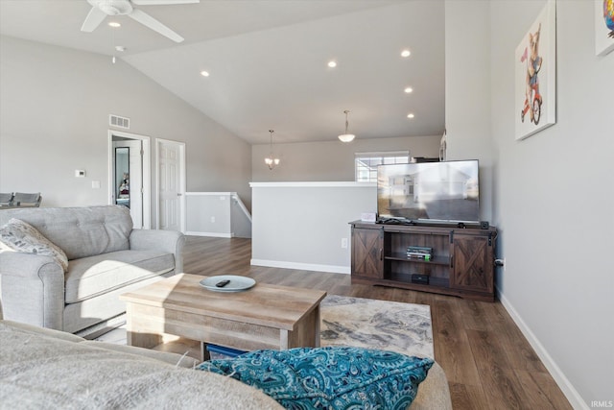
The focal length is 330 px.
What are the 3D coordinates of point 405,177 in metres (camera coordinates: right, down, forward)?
(1.09, -0.31, 3.69)

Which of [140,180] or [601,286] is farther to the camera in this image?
[140,180]

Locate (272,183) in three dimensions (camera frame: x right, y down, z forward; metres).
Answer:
(-0.47, -0.29, 4.62)

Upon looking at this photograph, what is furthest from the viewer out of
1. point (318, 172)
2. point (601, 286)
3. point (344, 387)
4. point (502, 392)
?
point (318, 172)

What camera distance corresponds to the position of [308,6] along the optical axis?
4.39 metres

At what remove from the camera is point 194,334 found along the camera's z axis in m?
1.76

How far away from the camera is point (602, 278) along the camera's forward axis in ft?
4.55

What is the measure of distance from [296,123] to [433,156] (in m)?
3.88

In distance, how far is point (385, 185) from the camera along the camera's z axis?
3.78 m

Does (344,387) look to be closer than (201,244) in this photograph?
Yes

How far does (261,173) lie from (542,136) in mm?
9370

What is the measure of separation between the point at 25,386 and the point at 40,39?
623 cm

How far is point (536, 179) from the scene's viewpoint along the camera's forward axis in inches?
85.4

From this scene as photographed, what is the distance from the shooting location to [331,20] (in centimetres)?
486

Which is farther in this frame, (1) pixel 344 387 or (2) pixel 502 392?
(2) pixel 502 392

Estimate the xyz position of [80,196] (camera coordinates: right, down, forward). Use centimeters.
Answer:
(-375, -14, 550)

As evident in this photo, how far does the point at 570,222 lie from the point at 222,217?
6614 millimetres

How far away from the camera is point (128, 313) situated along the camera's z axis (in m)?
1.92

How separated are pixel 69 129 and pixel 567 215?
642 cm

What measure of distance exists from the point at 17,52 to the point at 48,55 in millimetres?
402

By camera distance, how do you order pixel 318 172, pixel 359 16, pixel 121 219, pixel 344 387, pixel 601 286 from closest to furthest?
pixel 344 387 → pixel 601 286 → pixel 121 219 → pixel 359 16 → pixel 318 172

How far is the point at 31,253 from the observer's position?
7.09ft

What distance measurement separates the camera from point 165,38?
5281 millimetres
